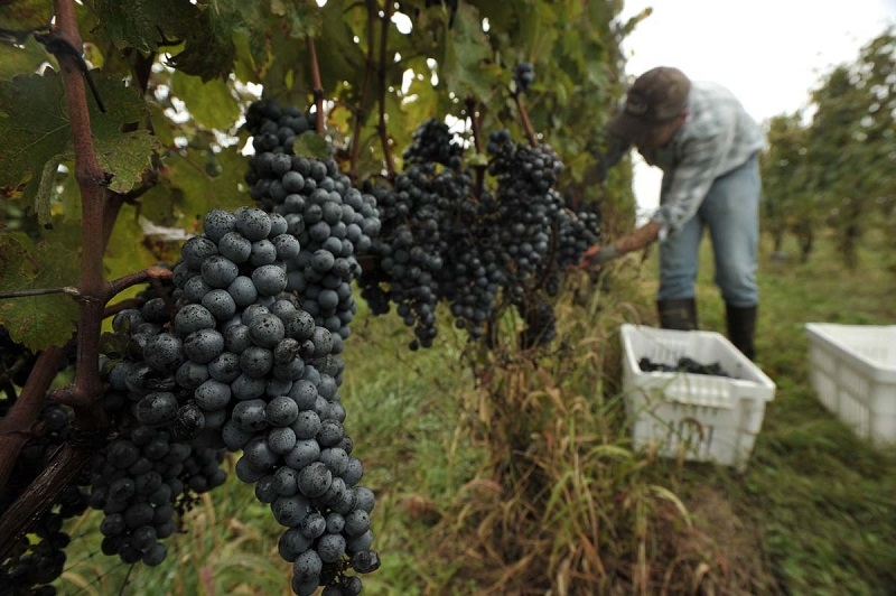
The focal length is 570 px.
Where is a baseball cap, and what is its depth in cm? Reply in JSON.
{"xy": [651, 103], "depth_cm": 194.6}
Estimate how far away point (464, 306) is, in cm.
110.2
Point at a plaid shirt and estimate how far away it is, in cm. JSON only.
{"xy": [701, 152], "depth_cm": 202.7}
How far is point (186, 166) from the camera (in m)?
0.85
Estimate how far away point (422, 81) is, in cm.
123.4
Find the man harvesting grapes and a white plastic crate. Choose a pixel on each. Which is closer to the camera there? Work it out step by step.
Man harvesting grapes: pixel (694, 194), depth ≈ 203.5 cm
White plastic crate: pixel (693, 397), depth ≈ 171.8 cm
Comparison: 171.8 < 203.5
Closer to the camera: white plastic crate
